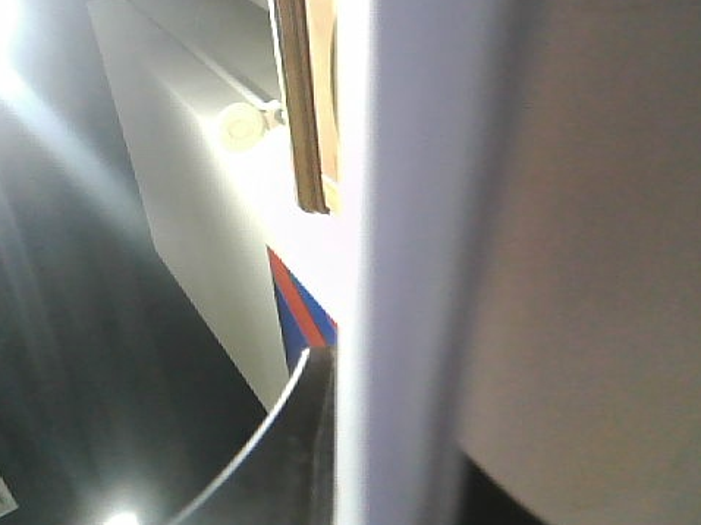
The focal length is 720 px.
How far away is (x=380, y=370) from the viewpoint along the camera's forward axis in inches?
4.47

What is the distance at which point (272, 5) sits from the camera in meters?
0.834

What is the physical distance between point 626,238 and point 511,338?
0.068 m

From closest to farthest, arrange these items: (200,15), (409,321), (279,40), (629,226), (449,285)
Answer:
(409,321) → (449,285) → (629,226) → (279,40) → (200,15)

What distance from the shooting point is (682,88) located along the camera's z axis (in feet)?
0.666

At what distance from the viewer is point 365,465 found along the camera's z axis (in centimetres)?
9.6

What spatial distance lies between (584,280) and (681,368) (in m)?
0.042

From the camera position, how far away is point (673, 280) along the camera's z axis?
23.5 cm

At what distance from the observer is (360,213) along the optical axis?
62 millimetres

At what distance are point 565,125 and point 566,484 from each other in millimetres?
152

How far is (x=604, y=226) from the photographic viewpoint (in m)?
0.245

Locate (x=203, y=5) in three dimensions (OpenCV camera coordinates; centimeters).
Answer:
(-36.7, -64.2, 177.3)

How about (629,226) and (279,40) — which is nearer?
(629,226)

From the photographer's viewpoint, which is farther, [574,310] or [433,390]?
[574,310]

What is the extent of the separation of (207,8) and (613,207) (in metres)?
1.699

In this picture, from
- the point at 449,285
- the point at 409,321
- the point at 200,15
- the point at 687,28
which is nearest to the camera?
the point at 409,321

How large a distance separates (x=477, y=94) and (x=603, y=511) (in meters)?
0.248

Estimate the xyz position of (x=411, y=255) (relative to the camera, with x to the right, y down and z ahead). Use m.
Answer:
(0.006, -0.001, 0.071)

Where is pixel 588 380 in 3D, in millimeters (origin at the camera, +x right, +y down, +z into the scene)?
(88, 43, 272)

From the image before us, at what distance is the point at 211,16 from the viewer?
1.716 meters

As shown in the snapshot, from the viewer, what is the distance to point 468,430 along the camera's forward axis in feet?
1.029

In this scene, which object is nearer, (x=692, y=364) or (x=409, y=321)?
(x=409, y=321)
